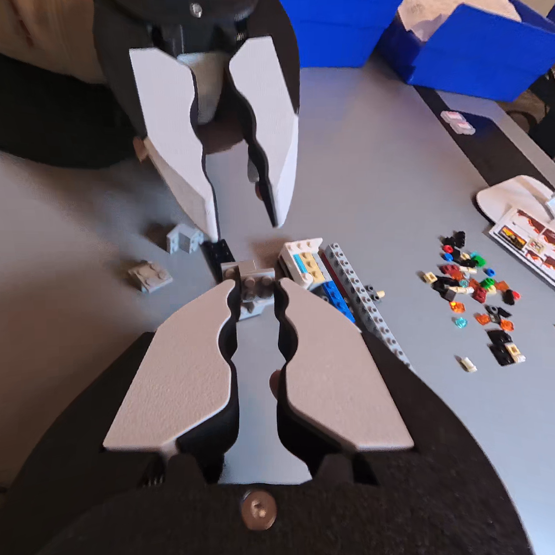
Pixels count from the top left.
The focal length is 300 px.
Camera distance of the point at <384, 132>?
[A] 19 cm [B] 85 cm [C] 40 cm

C

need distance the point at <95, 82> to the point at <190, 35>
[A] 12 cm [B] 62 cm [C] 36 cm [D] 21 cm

A

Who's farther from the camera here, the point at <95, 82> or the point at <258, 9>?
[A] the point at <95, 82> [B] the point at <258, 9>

A

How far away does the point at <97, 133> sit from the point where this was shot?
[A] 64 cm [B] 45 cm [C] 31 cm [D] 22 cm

D

